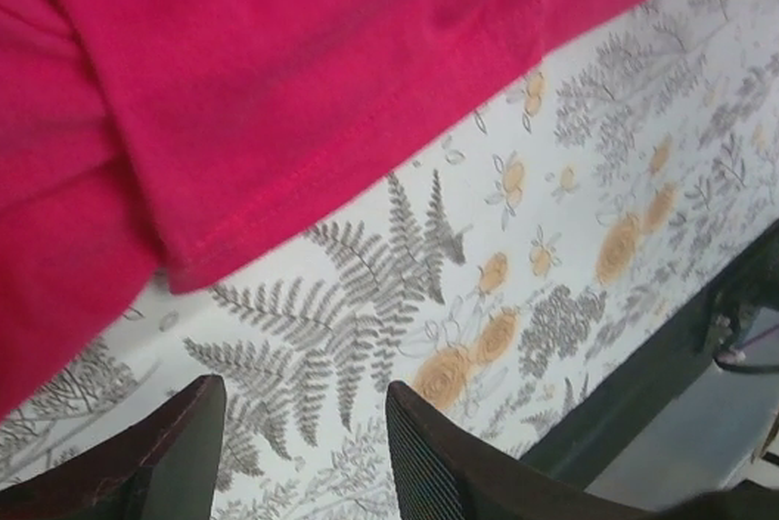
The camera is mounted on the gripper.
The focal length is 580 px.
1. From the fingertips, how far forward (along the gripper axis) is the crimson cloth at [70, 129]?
0.8 in
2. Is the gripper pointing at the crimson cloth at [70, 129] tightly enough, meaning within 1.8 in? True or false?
false
